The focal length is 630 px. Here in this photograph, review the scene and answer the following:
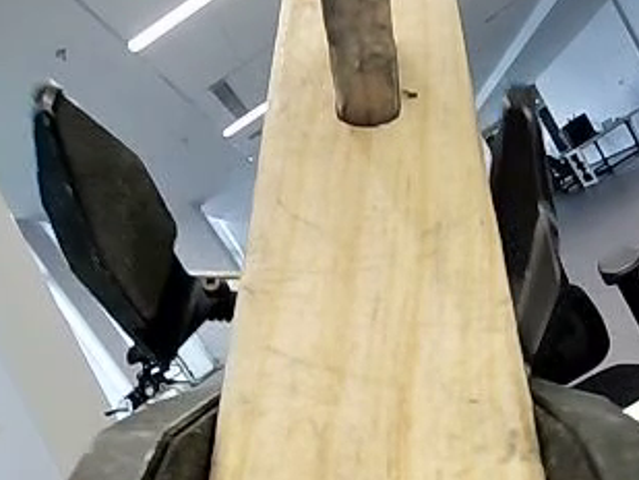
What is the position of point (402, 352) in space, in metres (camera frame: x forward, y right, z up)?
(0.083, 0.011, -0.015)

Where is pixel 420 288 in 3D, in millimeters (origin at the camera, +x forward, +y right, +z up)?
(90, 15, -7)

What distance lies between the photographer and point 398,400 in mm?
78

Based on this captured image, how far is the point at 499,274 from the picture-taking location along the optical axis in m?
0.09

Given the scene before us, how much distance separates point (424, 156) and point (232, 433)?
55 millimetres

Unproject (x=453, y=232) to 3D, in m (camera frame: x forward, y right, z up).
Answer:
(0.096, 0.020, 0.001)

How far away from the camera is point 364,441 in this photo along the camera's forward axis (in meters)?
0.07

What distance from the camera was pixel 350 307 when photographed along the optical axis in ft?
0.29

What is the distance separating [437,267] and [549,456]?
0.03m

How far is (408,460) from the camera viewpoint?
0.07 meters

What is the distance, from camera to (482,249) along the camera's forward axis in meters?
0.09

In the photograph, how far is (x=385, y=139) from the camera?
110 millimetres

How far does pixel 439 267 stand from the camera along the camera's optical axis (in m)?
0.09

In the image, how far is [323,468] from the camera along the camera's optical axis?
72 millimetres
